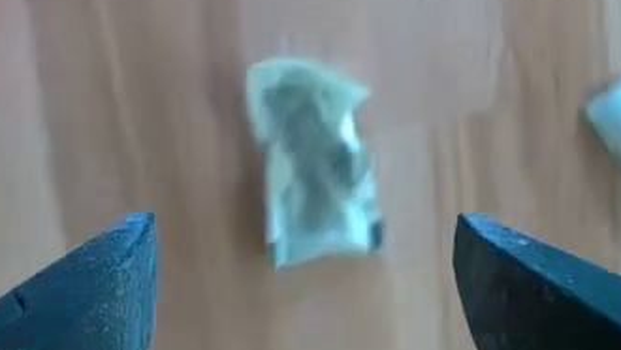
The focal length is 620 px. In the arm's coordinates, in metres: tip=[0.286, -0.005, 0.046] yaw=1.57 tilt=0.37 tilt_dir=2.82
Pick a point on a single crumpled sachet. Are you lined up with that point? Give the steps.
Single crumpled sachet: at (313, 185)
Spot straight below the gripper: (267, 199)
Gap right in the image ≈ 0.012 m
Gap up in the image ≈ 0.004 m
Image right, in the arm's axes = (cos(yaw), sin(yaw)) = (cos(1.57), sin(1.57)) = (0.001, 1.000)
Image up, in the arm's axes = (-sin(yaw), cos(yaw)) = (-1.000, 0.001)
Move = gap right × image right + gap up × image up = 0.012 × (0.001, 1.000) + 0.004 × (-1.000, 0.001) = (-0.004, 0.012) m
Goal = tip + move = (0.286, -0.005) + (-0.004, 0.012) = (0.282, 0.007) m
Distance to move = √((-0.004)² + 0.012²) = 0.013 m
Lined up (within 0.02 m)? 0.013 < 0.02, so yes
